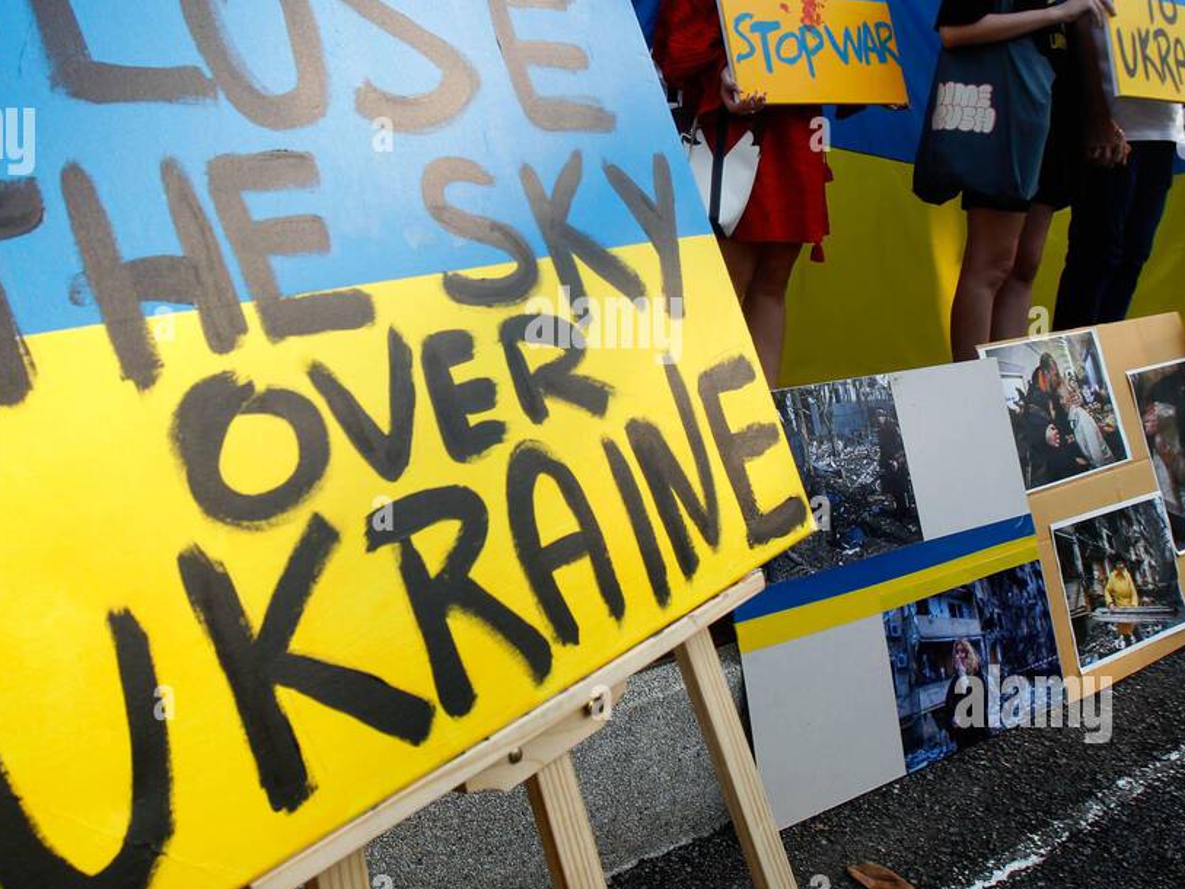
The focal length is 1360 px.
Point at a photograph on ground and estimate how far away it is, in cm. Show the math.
Location: (971, 662)
Endpoints: (900, 742), (1044, 574)
Size in pixels = √((1044 - 900)² + (742 - 574)²) = 221 px
True size ≈ 43.2 cm
Distance = focal length × true size / size in pixels = 1360 × 43.2 / 221 = 265.8 cm
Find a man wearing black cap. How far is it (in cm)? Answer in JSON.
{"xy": [1115, 120], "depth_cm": 360.7}
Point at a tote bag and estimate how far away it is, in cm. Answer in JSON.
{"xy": [984, 114], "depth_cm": 333.1}
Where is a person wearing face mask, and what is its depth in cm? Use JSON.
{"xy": [716, 92], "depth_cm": 306.2}
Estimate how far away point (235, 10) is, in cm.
144.3
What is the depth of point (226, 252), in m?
1.376
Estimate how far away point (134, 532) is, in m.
1.261
